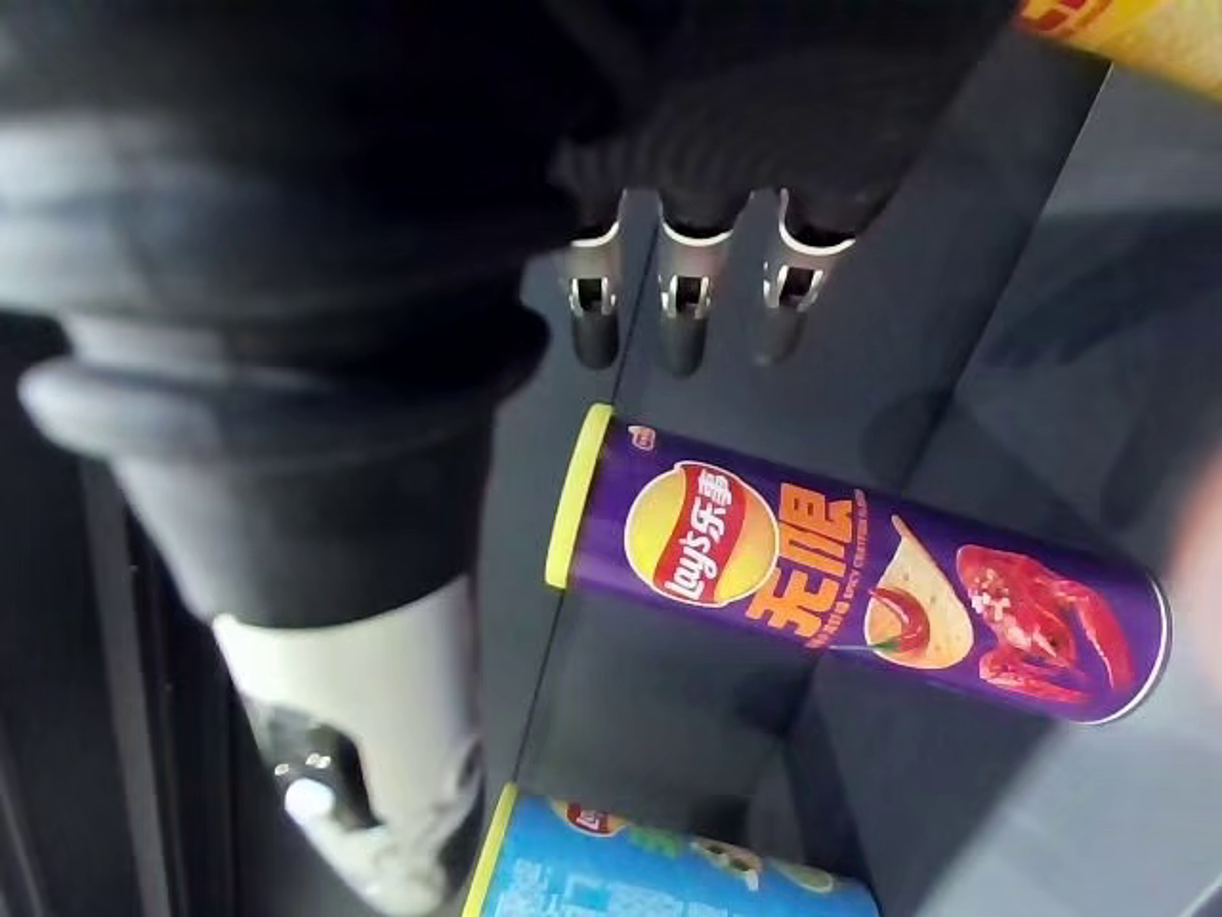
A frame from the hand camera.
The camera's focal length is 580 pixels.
How long is the purple can at its longest point? Answer: 0.185 metres
Planning a pinch grasp on the purple can: how wide is it? Answer: 0.049 metres
Find the depth of the purple can. Answer: 0.170 metres
